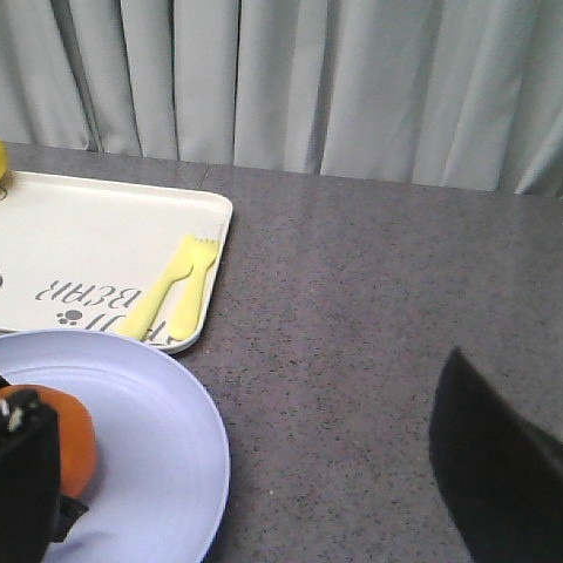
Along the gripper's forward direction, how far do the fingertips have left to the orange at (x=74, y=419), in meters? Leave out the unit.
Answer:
0.167
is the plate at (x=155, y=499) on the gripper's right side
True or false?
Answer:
false
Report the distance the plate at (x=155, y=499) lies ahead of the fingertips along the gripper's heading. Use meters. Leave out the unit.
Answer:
0.167
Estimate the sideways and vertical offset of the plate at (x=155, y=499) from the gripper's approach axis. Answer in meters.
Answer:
left: 0.046, down: 0.170
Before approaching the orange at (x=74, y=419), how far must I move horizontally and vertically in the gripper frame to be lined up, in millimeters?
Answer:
left: 88, down: 116
